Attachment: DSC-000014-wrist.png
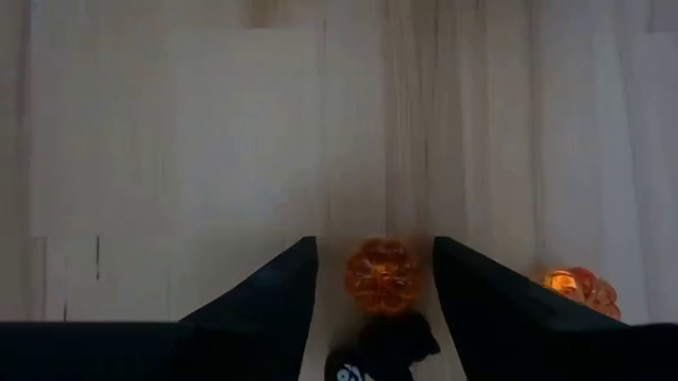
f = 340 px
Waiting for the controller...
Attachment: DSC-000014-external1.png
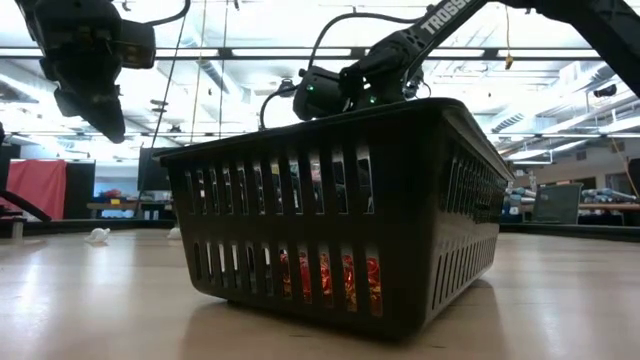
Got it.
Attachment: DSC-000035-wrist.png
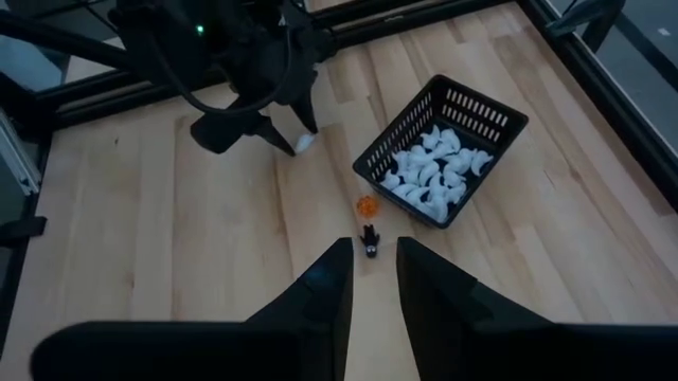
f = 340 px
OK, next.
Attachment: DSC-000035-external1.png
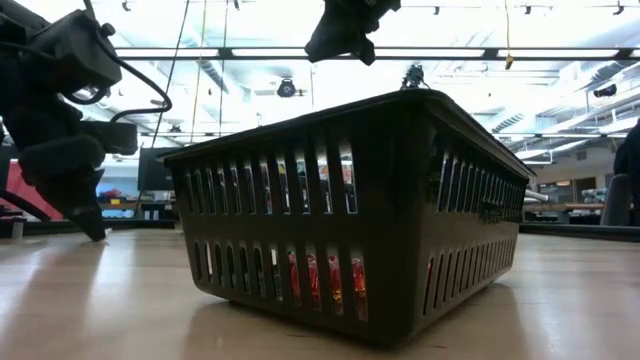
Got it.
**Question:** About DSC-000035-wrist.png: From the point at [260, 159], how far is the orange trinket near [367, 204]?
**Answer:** I get 6 in.

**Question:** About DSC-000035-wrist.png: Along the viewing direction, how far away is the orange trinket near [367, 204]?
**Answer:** Somewhere near 15 in.

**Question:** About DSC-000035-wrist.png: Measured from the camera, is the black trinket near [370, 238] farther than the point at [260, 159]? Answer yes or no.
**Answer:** no

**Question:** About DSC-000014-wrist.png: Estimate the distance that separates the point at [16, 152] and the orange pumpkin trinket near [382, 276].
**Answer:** Roughly 4 in in a straight line.

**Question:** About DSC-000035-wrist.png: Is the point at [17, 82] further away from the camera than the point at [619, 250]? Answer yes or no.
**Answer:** yes

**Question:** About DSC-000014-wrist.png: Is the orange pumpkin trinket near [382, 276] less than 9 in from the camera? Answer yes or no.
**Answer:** yes

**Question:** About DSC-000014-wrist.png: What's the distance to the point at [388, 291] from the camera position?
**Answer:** The depth is 4 in.

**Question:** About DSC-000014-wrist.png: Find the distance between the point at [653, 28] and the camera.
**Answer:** 4 in, roughly.

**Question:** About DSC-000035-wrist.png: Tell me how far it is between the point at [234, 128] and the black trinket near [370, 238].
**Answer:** Just about 7 in.

